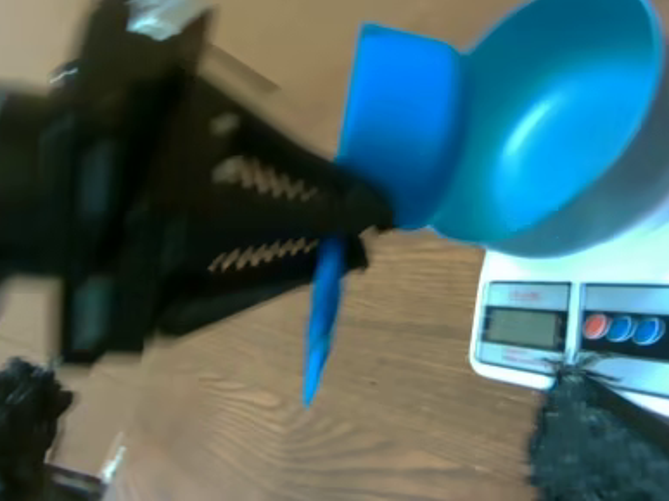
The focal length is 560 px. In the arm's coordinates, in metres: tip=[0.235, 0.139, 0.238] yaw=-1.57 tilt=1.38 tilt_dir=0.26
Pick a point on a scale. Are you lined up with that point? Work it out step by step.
Scale: pixel (630, 301)
Spot straight below the gripper: right of the image
Offset right in the image ≈ -0.020 m
Offset up in the image ≈ 0.133 m
Image right, in the arm's axes = (cos(yaw), sin(yaw)) = (cos(-1.57), sin(-1.57)) = (0.001, -1.000)
Image up, in the arm's axes = (-sin(yaw), cos(yaw)) = (1.000, 0.001)
Move = offset right * image right + offset up * image up = -0.020 * (0.001, -1.000) + 0.133 * (1.000, 0.001) = (0.133, 0.020) m
Goal = tip + move = (0.235, 0.139) + (0.133, 0.020) = (0.368, 0.159) m
Distance to move = sqrt(0.133^2 + 0.020^2) = 0.134 m
Lined up (within 0.02 m)? 0.134 >= 0.02, so no
